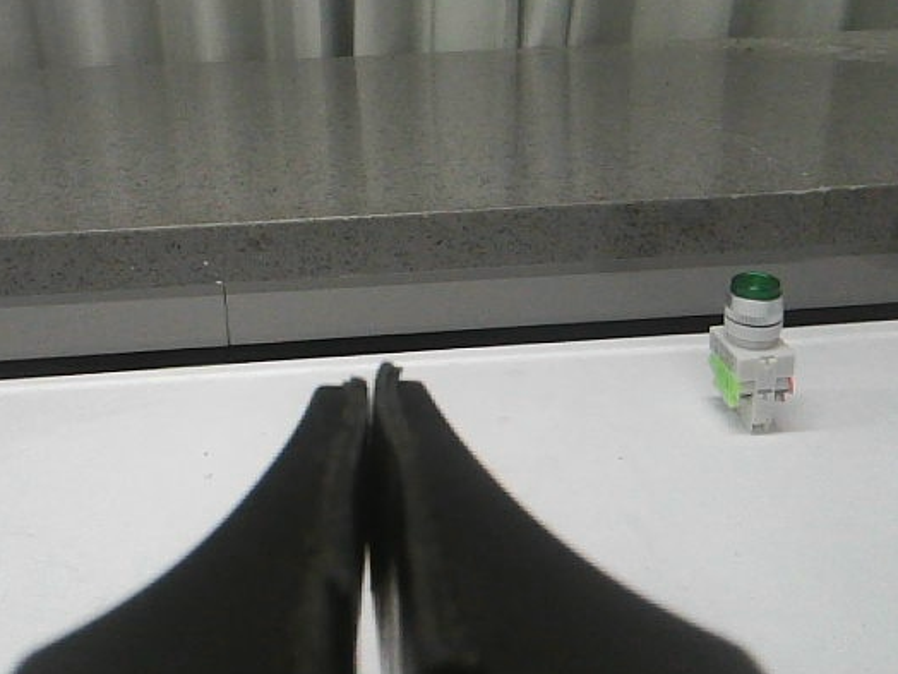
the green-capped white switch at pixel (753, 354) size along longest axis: 8.4 cm
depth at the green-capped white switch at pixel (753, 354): 43.2 cm
